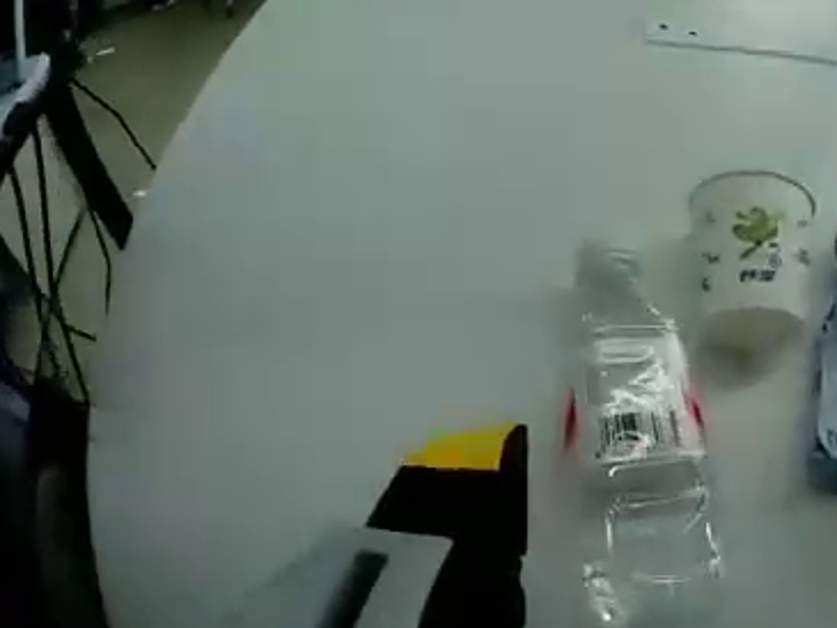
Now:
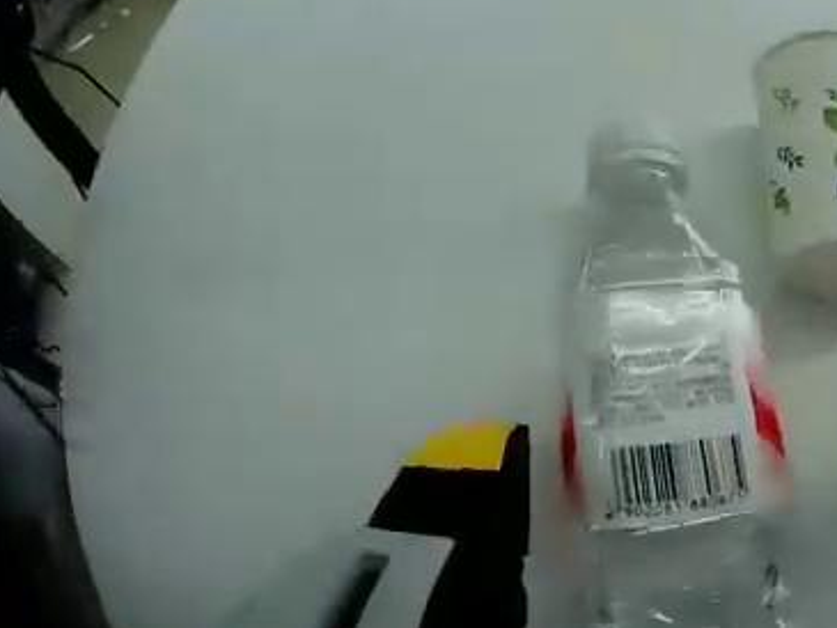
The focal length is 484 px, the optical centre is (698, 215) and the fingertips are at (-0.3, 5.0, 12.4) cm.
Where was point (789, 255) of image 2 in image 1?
[709, 320]
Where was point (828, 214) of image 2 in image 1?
[734, 293]
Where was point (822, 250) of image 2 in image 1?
[730, 317]
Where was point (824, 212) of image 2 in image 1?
[731, 291]
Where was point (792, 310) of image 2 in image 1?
[714, 358]
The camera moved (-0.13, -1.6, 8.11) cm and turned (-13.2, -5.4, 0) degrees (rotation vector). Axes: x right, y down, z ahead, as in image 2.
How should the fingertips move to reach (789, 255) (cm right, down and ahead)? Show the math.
In image 1: (709, 320)
Lens distortion: small
Corrected for the turn = (709, 320) rotated by (13.2, 5.4, 0) degrees = (754, 207)
Disparity in y = 207 − 255 = -48 px
Pixels from centre = 207 − 215 = -8 px
Depth = (focal length × move down − pixels from centre × move ahead) ÷ disparity = (484 × (-1.6) − (-8) × 8.11) ÷ (-48) = (-774.4 − (-64.88)) ÷ (-48) = -709.52 ÷ (-48) = 14.8 cm
Right of the camera = (x − centre x) × depth ÷ focal length = (789 − 698) × 14.8 ÷ 484 = 2.8 cm
Down from the camera = (y − centre y) × depth ÷ focal length = (255 − 215) × 14.8 ÷ 484 = 1.2 cm
Offset = (right, down, depth) − fingertips = (2.8, 1.2, 14.8) − (-0.3, 5.0, 12.4) = (3.1, -3.8, 2.4) cm
Between the fingers? no
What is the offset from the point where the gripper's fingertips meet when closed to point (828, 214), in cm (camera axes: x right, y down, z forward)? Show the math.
In image 1: (734, 293)
Lens distortion: too large to triangulate
Depth ≈ 14.0 cm
Right of the camera = (x − centre x) × depth ÷ focal length = (828 − 698) × 14.0 ÷ 484 = 3.8 cm
Down from the camera = (y − centre y) × depth ÷ focal length = (214 − 215) × 14.0 ÷ 484 = 0.0 cm
Offset = (right, down, depth) − fingertips = (3.8, 0.0, 14.0) − (-0.3, 5.0, 12.4) = (4.1, -5.0, 1.6) cm
Between the fingers? no
